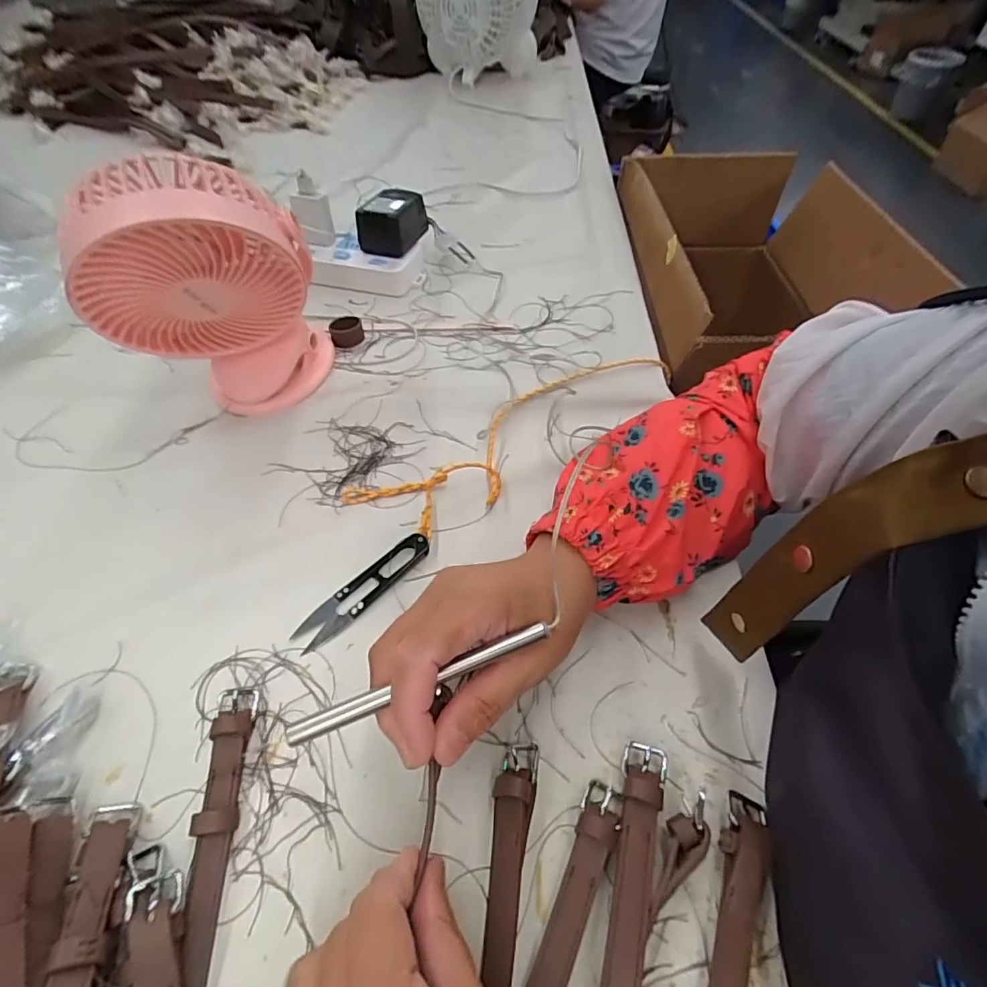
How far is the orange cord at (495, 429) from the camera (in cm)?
42.0
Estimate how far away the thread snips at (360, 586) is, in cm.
33.8
